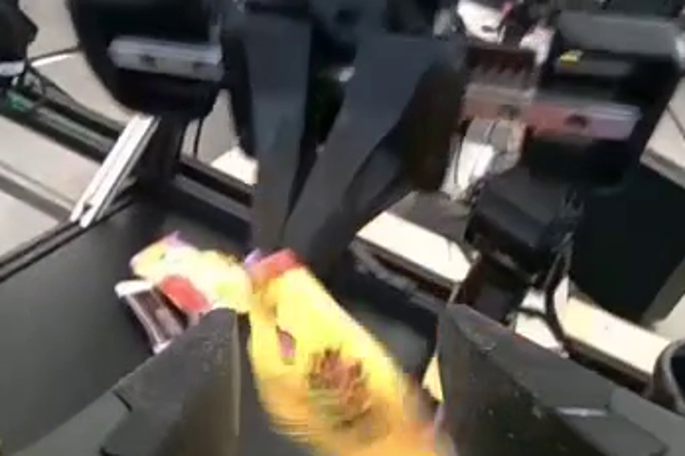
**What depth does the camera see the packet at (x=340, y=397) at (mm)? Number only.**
140

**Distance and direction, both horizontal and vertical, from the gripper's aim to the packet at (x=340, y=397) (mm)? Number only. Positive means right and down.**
(4, 27)

